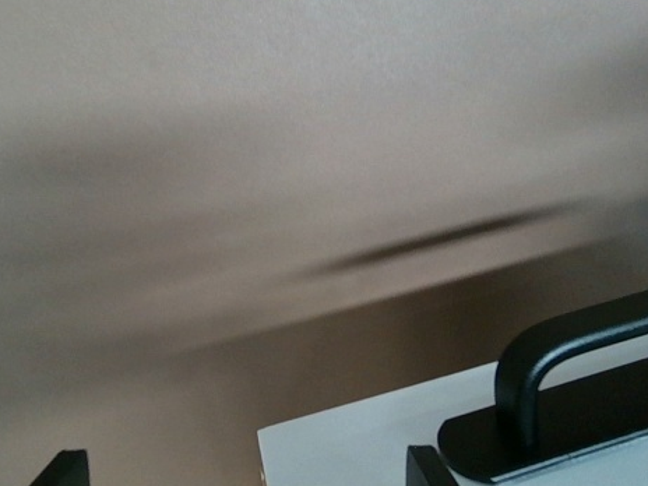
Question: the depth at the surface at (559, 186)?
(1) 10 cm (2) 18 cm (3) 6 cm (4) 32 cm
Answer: (4) 32 cm

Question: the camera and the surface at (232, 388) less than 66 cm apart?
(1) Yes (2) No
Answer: (1) Yes

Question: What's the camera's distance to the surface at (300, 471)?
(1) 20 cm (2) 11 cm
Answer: (1) 20 cm

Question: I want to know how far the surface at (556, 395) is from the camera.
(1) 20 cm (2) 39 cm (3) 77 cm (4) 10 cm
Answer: (1) 20 cm

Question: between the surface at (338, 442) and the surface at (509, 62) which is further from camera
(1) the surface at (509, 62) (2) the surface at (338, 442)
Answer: (1) the surface at (509, 62)

